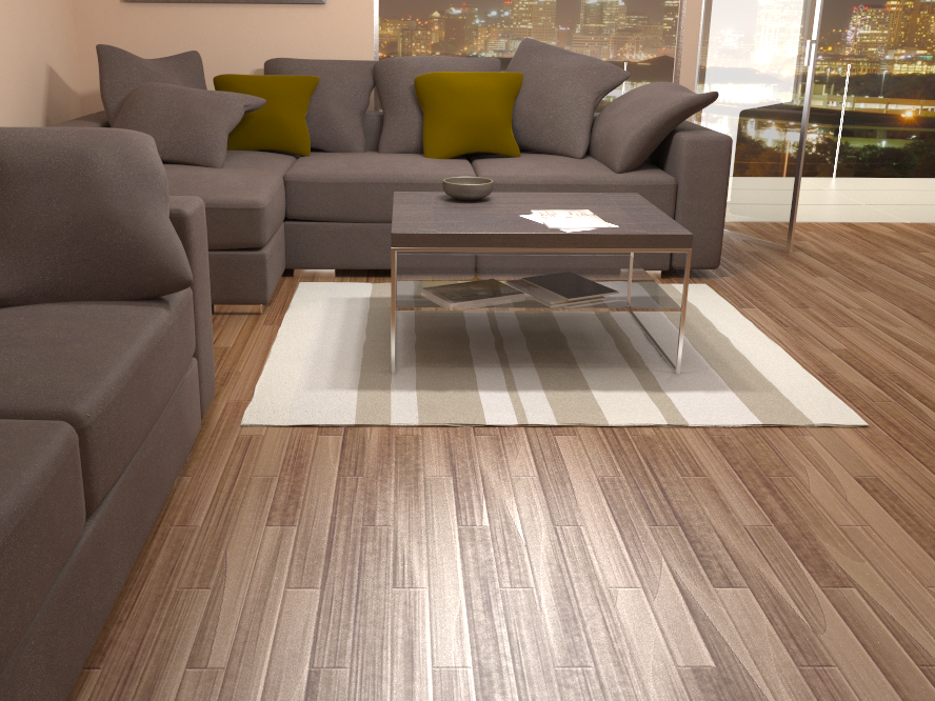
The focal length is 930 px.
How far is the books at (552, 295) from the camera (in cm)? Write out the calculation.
Endpoints: (516, 289), (612, 289)
Physical span ≈ 38.3 cm
Span in the image = 612 - 516 = 96 px
Distance = focal length * physical span / span in the image = 930 * 38.3 / 96 = 371.0 cm
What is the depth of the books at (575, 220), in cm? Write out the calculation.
Endpoints: (521, 215), (617, 226)
Physical span ≈ 37.7 cm
Span in the image = sqrt((617 - 521)^2 + (226 - 215)^2) = 97 px
Distance = focal length * physical span / span in the image = 930 * 37.7 / 97 = 361.5 cm
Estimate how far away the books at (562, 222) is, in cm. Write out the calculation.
Endpoints: (519, 216), (617, 226)
Physical span ≈ 38.2 cm
Span in the image = sqrt((617 - 519)^2 + (226 - 216)^2) = 99 px
Distance = focal length * physical span / span in the image = 930 * 38.2 / 99 = 358.8 cm
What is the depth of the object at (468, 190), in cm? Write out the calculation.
Endpoints: (442, 186), (493, 186)
Physical span ≈ 21.9 cm
Span in the image = 493 - 442 = 51 px
Distance = focal length * physical span / span in the image = 930 * 21.9 / 51 = 399.4 cm
